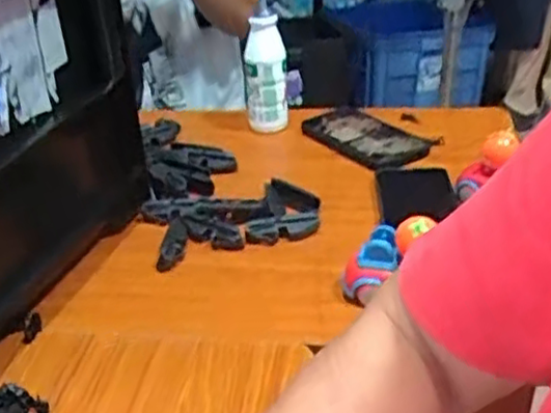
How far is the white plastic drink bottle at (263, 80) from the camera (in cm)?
91.7
